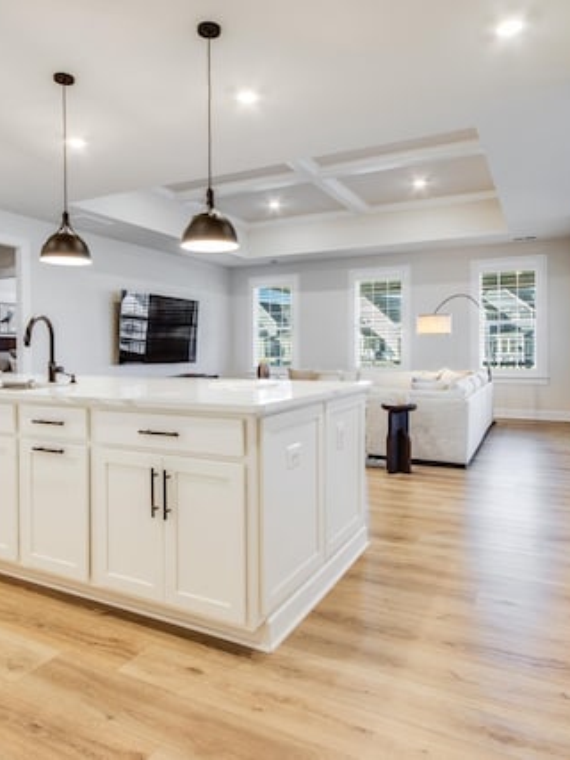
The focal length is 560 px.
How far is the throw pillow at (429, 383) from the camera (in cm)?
525.4
